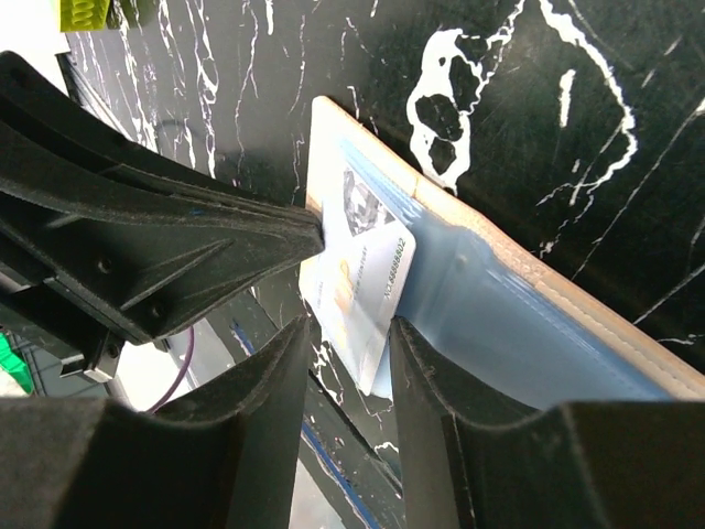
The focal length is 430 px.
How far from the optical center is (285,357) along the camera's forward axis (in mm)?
103

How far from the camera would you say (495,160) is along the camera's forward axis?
0.356ft

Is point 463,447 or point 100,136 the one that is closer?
point 463,447

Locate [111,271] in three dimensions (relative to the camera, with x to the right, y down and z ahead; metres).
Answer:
(-0.089, 0.001, 0.158)

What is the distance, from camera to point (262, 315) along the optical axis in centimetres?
31.0

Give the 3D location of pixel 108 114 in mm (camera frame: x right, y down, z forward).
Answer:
(-268, -170, 469)

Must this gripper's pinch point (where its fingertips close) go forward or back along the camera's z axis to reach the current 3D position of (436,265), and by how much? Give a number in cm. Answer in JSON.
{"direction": "back", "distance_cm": 2.1}

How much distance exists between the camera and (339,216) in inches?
6.32

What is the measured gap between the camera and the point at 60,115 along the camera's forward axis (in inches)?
5.61

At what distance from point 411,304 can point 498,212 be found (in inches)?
1.69

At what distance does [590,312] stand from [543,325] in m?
0.012

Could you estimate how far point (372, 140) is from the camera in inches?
5.41

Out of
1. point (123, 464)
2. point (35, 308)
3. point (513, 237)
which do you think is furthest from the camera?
point (35, 308)

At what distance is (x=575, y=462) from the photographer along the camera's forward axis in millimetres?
33

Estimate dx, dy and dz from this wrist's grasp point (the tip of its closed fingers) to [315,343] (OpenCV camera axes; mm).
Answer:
(-20, 22, 94)

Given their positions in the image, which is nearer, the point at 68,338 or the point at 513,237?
the point at 513,237

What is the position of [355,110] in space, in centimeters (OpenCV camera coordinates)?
(0.1, -5.3, 14.4)

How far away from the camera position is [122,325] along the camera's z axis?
16.6 centimetres

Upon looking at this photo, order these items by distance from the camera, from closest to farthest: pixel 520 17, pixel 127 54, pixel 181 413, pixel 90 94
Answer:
pixel 181 413 → pixel 520 17 → pixel 127 54 → pixel 90 94

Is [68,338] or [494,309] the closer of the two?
[494,309]

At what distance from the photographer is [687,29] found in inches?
2.78

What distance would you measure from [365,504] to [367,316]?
0.186m

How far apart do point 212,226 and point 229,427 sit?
111mm

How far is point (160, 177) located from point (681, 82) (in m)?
0.149

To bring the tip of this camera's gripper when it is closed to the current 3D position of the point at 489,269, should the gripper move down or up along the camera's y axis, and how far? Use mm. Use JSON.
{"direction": "up", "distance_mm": 20}

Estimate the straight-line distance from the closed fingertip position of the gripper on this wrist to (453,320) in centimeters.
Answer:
3.7

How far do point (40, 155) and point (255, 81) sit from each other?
0.305 ft
